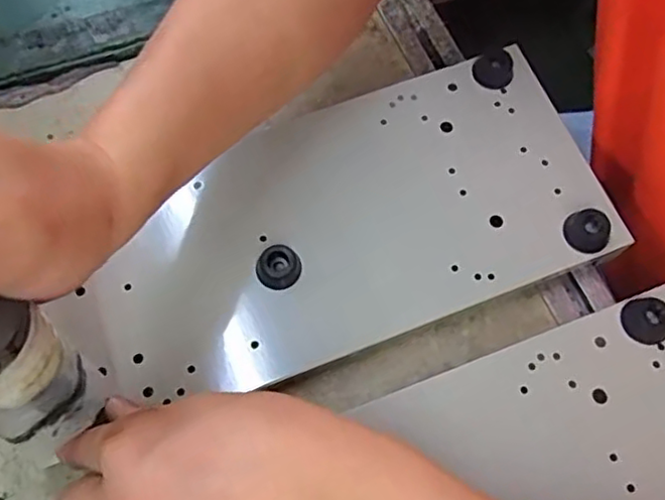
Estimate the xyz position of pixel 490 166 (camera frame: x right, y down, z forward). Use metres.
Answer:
(0.096, -0.050, 0.392)

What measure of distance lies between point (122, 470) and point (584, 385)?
23.0 cm

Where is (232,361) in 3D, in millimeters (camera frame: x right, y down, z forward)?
(-54, 60, 348)

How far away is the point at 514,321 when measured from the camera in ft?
1.249

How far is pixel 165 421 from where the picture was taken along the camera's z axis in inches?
9.97

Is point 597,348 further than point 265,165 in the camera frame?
No

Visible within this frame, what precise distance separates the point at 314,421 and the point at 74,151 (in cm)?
13.8

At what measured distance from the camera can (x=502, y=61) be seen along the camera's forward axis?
0.402 meters

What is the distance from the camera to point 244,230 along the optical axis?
1.213ft

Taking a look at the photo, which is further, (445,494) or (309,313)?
(309,313)

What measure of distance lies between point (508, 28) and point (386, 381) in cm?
133.4

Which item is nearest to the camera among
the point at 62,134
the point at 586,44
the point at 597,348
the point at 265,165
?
the point at 597,348

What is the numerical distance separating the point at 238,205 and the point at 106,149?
132mm

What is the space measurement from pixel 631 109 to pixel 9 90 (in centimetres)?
40.0

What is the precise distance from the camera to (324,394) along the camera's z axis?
0.359 metres

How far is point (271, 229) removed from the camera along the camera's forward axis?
372mm

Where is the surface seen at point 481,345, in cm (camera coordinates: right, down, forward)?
(8.5, 5.5, 37.1)

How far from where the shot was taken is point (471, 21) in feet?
4.884

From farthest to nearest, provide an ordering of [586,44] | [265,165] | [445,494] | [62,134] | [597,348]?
[586,44], [62,134], [265,165], [597,348], [445,494]

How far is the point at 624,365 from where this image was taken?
1.120 feet

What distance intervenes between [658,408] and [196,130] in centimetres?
26.7

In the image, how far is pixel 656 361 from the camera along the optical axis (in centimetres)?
34.2

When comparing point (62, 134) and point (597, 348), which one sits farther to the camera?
point (62, 134)
